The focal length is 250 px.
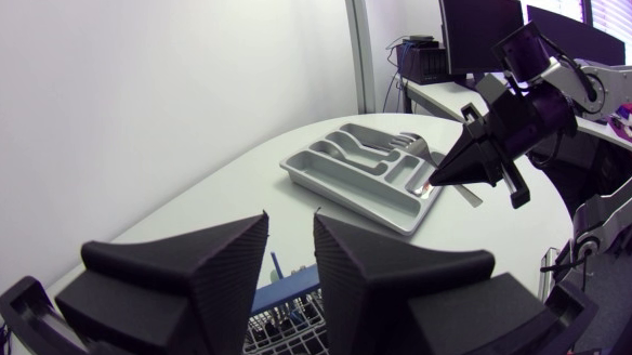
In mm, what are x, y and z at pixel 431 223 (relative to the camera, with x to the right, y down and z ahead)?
(230, 95, 447)

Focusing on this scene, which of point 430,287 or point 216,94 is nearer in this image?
point 430,287

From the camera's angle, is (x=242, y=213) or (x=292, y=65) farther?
(x=292, y=65)

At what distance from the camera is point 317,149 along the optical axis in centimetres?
66.9

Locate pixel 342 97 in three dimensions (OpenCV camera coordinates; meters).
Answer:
(0.138, -0.398, 1.186)

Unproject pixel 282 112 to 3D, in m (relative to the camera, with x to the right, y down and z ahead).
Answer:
(-0.126, -0.251, 0.914)

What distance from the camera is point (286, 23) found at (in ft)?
2.578

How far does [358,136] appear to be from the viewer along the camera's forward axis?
736 millimetres

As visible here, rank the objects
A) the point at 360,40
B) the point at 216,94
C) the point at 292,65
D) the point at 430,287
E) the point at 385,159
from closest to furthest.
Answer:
the point at 430,287 → the point at 385,159 → the point at 216,94 → the point at 360,40 → the point at 292,65

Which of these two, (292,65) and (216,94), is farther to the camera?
(292,65)

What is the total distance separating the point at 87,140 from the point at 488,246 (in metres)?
0.911

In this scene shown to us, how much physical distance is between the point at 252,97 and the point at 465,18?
1.037 m

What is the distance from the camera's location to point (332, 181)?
604 millimetres

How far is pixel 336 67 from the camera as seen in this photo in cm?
108.5

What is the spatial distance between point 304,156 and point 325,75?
0.578 meters

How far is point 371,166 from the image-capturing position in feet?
1.946

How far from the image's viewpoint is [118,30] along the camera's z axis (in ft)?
1.228

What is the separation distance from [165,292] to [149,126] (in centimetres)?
67.0

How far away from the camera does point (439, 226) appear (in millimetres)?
434

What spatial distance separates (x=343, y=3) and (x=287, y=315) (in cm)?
127.9

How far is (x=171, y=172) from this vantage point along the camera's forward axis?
631 millimetres

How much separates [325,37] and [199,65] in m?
0.615

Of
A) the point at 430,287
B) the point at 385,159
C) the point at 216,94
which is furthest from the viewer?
the point at 216,94
